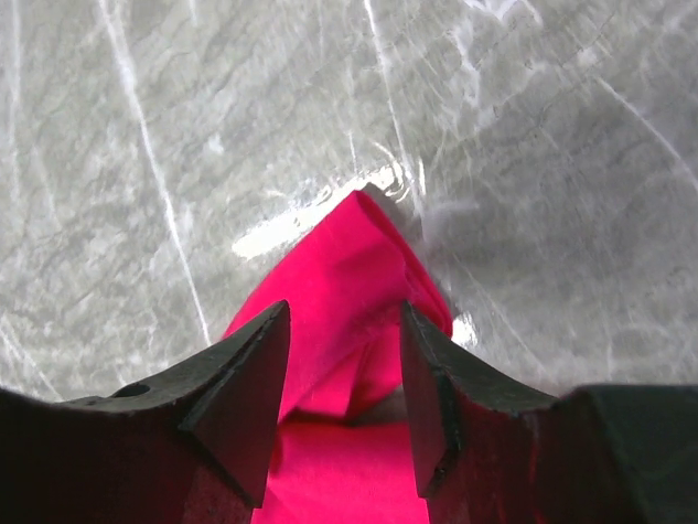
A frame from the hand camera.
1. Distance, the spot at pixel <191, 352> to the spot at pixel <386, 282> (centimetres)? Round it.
12 cm
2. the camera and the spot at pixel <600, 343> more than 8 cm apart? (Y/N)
Y
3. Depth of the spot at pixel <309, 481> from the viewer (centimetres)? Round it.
17 cm
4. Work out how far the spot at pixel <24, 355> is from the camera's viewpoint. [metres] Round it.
0.28 m
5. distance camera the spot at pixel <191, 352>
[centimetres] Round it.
23 cm
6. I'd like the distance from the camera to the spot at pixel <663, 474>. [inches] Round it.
1 in
